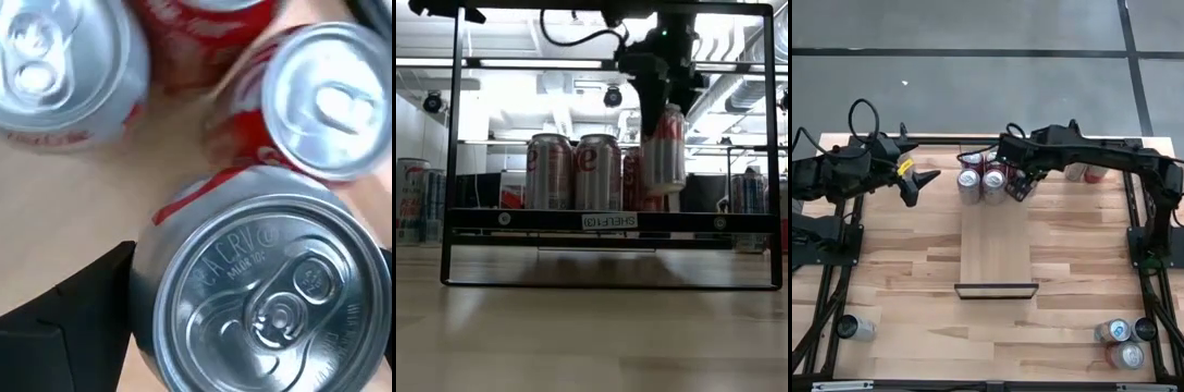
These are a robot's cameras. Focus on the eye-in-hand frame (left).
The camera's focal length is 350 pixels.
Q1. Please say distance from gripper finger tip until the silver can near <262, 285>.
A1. About 31 mm

